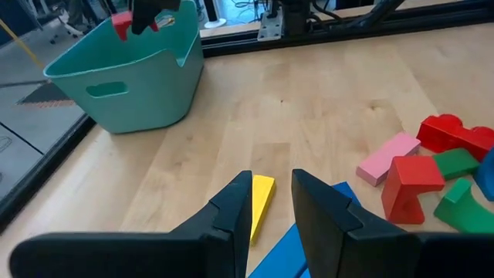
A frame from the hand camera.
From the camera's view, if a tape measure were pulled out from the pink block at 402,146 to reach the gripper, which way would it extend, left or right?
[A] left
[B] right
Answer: A
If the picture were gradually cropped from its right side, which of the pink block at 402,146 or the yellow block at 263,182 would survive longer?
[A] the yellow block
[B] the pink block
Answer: A
